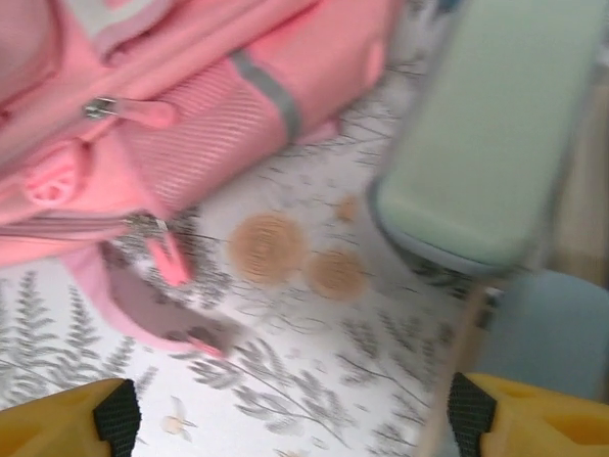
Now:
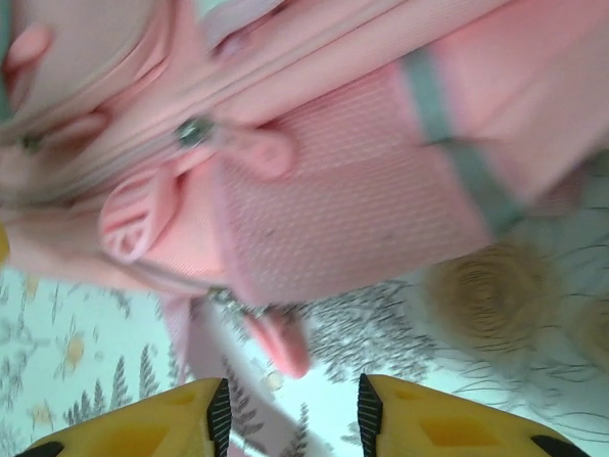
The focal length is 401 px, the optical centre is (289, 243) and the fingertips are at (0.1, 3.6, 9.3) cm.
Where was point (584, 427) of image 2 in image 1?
[305, 326]
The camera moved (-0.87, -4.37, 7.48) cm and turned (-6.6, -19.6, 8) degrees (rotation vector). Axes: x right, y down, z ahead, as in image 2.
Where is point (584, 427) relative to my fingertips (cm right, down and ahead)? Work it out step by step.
Match in image 1: (305, 326)
Lens distortion: small
With the camera's turn undone = (305, 326) rotated by (6.6, 19.6, -8) degrees = (457, 270)
Parallax in y = 270 - 427 = -157 px
Pixels from centre = 270 - 243 = 27 px
Depth = (focal length × move down - pixels from centre × move ahead) / parallax = (401 × (-4.37) - 27 × 7.48) / (-157) = (-1752.37 - 201.96) / (-157) = -1954.33 / (-157) = 12.4 cm
Right of the camera ≈ 9.3 cm
Down from the camera ≈ 5.8 cm
Offset = (right, down, depth) - fingertips = (9.3, 5.8, 12.4) - (0.1, 3.6, 9.3) = (9.2, 2.2, 3.1) cm
Is that point where the fingertips would close? no
